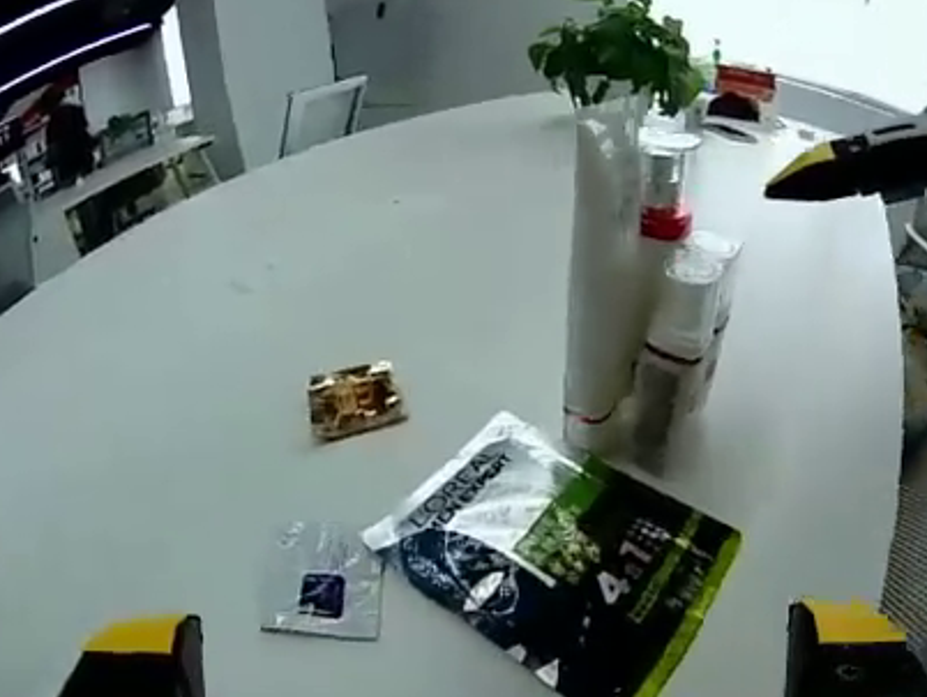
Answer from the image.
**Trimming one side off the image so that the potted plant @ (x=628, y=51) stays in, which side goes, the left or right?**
left

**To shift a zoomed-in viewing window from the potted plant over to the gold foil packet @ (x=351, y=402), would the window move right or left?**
left

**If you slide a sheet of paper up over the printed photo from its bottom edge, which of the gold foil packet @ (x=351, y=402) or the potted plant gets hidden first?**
the gold foil packet

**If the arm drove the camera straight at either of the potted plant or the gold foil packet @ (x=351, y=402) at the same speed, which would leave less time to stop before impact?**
the gold foil packet

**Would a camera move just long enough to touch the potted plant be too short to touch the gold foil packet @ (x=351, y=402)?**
no

